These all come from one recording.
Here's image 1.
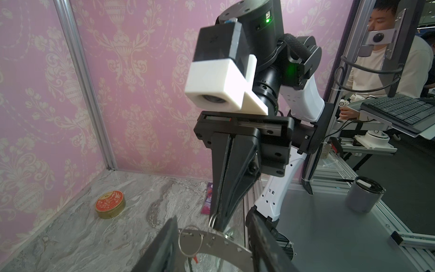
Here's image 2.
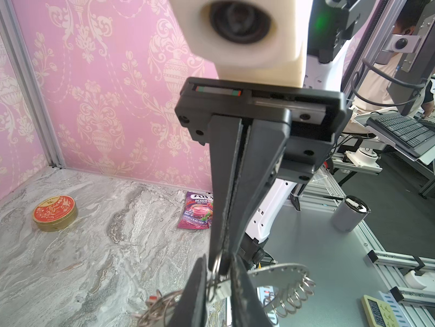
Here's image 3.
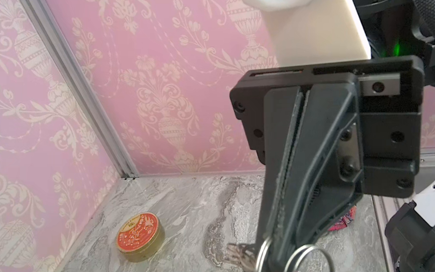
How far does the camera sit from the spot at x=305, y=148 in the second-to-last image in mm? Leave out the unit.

125

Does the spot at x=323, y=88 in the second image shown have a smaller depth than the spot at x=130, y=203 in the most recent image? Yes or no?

yes

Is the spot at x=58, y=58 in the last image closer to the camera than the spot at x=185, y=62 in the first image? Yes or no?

no

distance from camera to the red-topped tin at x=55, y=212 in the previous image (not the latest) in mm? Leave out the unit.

536

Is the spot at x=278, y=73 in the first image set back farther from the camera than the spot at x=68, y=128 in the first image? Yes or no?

no

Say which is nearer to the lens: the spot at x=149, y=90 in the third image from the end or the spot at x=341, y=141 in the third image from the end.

spot at x=149, y=90 in the third image from the end

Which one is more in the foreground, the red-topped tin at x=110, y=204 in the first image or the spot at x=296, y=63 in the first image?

spot at x=296, y=63 in the first image

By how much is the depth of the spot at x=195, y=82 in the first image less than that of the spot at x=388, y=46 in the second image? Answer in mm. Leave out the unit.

382

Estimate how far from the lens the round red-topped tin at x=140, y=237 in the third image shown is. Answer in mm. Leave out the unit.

667

